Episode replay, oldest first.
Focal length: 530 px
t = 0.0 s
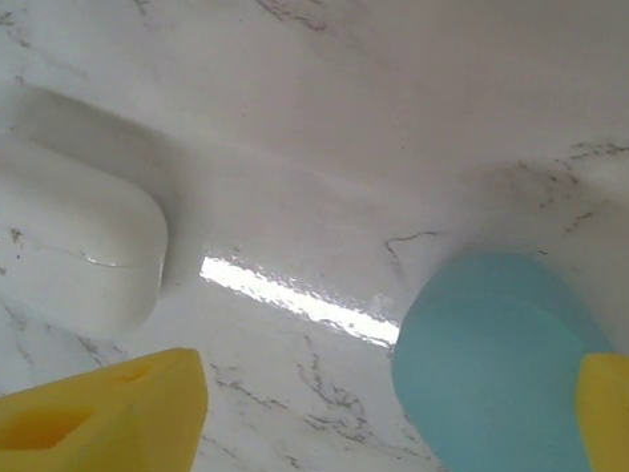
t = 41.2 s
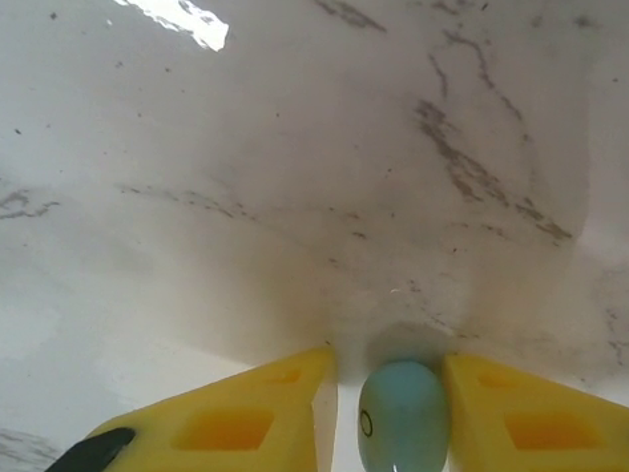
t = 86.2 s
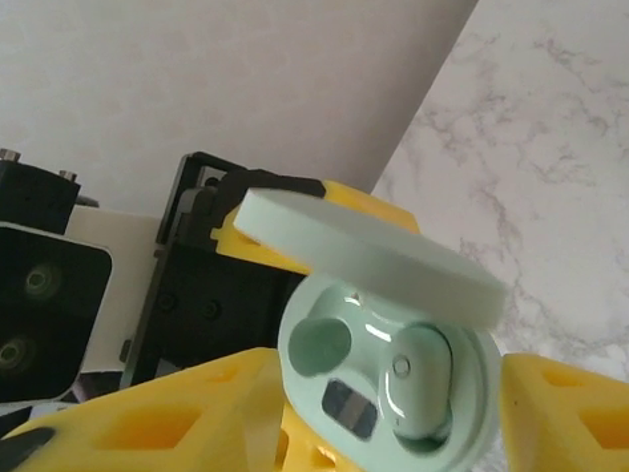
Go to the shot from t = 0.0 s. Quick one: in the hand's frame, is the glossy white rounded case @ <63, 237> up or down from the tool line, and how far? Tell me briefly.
0.7 cm up in the tool frame.

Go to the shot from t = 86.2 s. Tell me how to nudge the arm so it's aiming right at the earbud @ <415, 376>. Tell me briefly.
That's 0.5 cm to the right and 0.7 cm down.

